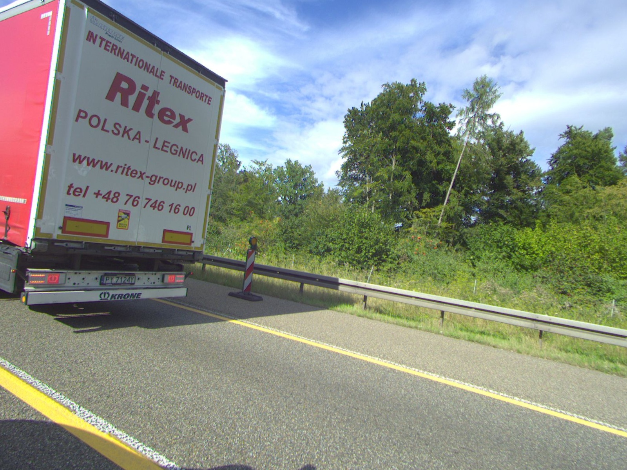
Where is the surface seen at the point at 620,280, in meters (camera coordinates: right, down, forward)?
(12.95, 1.85, 16.21)

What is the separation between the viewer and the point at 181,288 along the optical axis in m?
6.17

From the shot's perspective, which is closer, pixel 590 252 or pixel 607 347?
pixel 607 347

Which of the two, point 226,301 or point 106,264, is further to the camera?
point 226,301

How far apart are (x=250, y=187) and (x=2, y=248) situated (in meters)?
42.1

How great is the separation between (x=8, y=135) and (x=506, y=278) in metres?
16.4

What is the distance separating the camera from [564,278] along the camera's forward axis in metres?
15.3

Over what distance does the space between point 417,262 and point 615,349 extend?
987cm

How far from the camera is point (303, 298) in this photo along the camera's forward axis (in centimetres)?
1046

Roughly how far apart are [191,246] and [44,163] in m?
2.25

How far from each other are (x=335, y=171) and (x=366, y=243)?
41.3 meters

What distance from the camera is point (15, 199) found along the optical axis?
463 centimetres

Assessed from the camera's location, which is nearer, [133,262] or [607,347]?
[133,262]

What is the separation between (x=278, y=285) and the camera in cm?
1132

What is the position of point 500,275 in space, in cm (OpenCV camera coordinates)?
(766, 158, 1576)

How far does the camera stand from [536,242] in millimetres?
17576

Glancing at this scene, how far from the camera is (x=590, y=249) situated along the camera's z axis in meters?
17.3

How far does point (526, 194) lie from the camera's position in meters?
55.6

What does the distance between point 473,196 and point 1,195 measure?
5693 centimetres

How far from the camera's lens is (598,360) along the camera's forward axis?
722 cm

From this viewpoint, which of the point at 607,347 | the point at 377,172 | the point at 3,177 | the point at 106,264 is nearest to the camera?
the point at 3,177

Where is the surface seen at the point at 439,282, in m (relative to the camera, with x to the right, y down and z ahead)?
(4.81, 1.76, 14.73)

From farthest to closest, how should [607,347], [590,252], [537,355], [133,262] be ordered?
[590,252] > [607,347] > [537,355] > [133,262]
